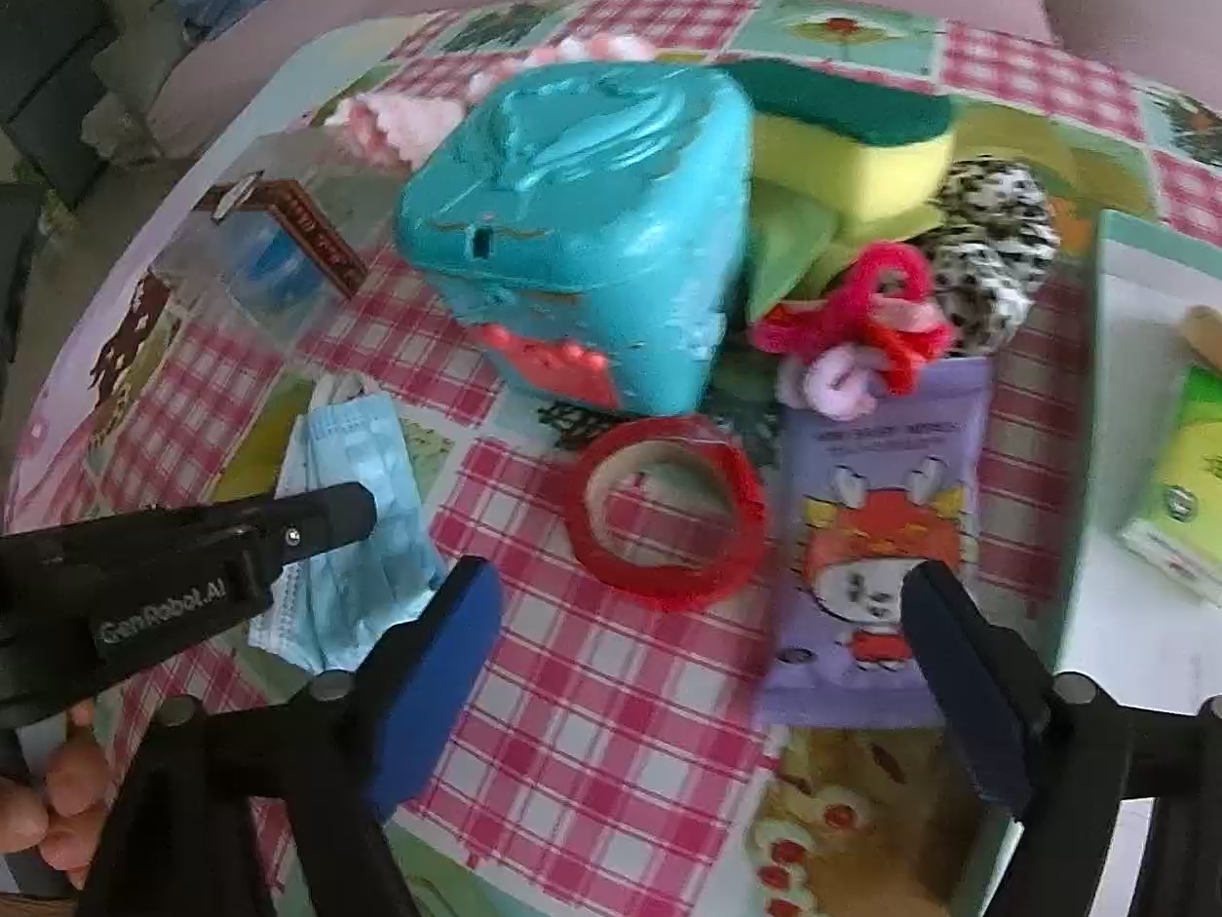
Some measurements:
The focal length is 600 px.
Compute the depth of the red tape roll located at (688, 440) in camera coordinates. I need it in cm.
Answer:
Approximately 16.3 cm.
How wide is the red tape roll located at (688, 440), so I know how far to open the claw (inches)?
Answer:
2.1 in wide.
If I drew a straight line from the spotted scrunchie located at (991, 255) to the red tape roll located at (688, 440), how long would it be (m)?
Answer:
It comes to 0.106 m.
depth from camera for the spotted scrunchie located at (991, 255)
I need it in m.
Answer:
Roughly 0.161 m from the viewpoint.
